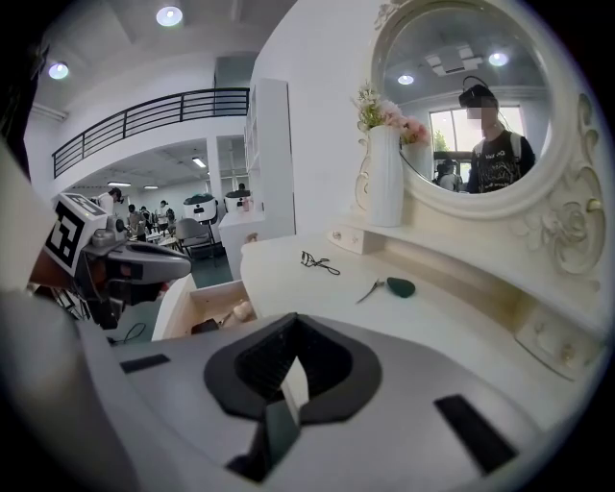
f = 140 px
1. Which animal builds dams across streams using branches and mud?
Beavers build dams across streams with branches and mud.
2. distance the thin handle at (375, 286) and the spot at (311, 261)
154 millimeters
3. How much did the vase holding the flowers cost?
Can't tell from the photo.
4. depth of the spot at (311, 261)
346 millimeters
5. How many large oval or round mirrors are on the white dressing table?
One mirror.
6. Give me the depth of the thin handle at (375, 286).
252 millimeters
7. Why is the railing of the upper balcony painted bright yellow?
The balcony railing isn't yellow; it's black.
